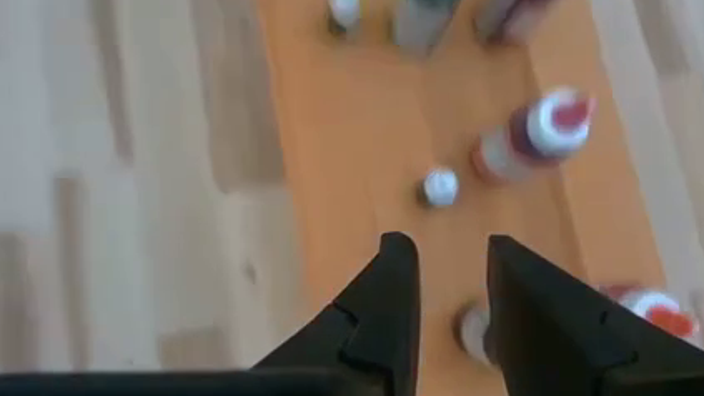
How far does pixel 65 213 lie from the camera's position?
0.323 meters

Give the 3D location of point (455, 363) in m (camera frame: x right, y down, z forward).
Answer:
(0.063, 0.100, 0.328)

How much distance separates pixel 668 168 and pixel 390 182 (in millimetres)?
198

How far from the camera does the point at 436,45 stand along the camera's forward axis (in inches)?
13.98

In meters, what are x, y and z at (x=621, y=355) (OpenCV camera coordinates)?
(0.030, 0.018, 0.059)

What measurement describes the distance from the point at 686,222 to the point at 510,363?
33.4 centimetres

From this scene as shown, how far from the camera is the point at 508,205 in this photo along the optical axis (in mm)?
344

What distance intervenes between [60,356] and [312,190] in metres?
0.163

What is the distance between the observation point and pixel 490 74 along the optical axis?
13.98 inches

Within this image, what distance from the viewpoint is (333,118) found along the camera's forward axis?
343 mm

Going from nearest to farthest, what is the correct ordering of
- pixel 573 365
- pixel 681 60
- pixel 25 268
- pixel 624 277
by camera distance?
pixel 573 365 → pixel 25 268 → pixel 624 277 → pixel 681 60

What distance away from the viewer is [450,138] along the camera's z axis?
1.138 ft

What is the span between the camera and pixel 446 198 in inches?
12.07

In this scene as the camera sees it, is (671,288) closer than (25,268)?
No

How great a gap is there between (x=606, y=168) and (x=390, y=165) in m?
0.150

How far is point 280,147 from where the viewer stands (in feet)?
1.107

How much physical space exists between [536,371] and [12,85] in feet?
1.150

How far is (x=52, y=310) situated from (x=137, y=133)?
0.353 feet

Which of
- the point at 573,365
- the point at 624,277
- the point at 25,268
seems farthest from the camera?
the point at 624,277

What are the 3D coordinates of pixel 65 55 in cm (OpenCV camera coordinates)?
(-17.1, -8.6, 33.5)

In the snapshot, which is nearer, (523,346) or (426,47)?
(523,346)

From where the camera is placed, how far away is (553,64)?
1.181ft

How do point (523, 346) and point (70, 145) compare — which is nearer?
point (523, 346)
